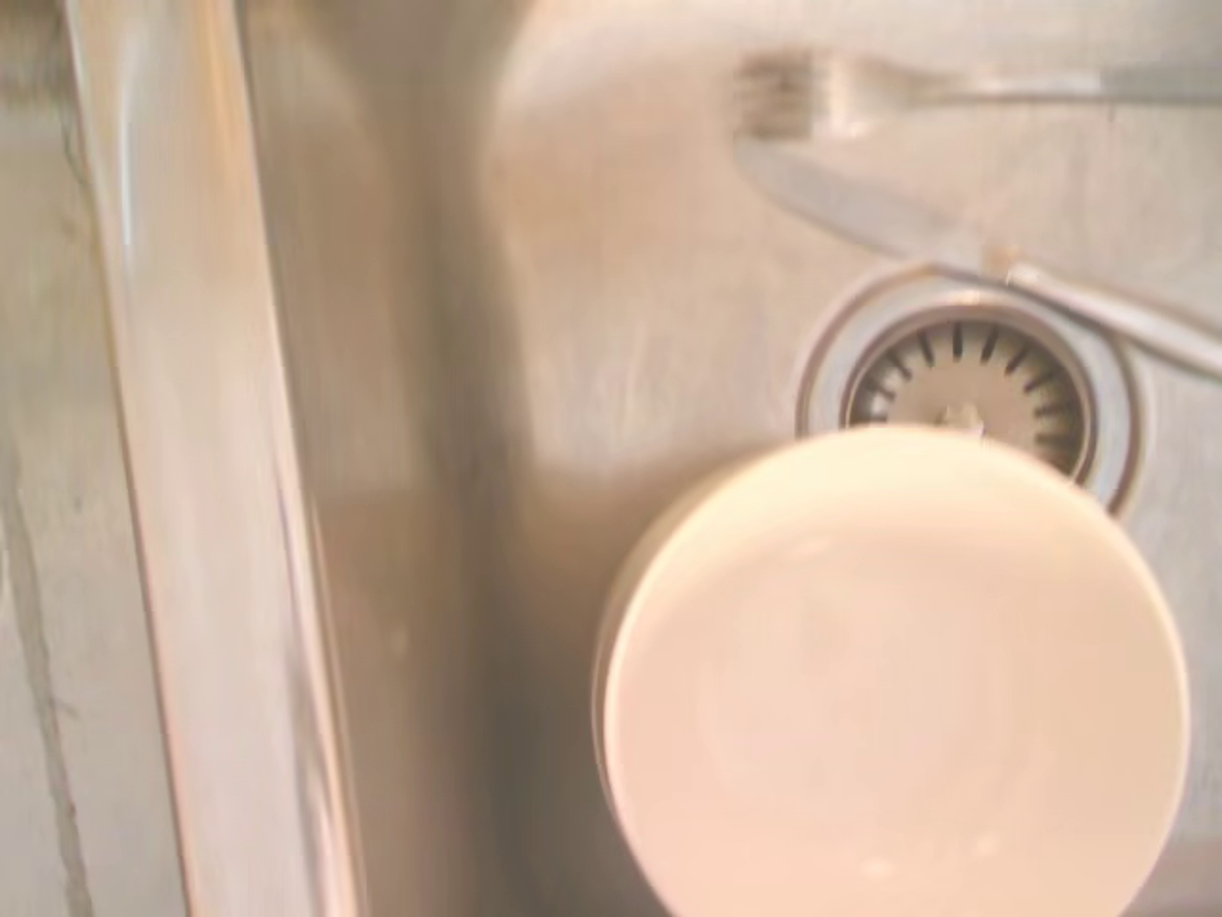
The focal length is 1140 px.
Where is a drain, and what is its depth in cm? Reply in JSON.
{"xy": [982, 377], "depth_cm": 39.1}
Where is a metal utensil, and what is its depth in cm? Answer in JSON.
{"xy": [860, 211], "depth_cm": 38.5}
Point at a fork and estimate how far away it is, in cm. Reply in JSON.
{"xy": [833, 94], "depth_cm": 38.3}
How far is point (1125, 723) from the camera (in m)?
0.304
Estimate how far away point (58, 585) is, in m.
0.381
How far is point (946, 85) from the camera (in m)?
0.384
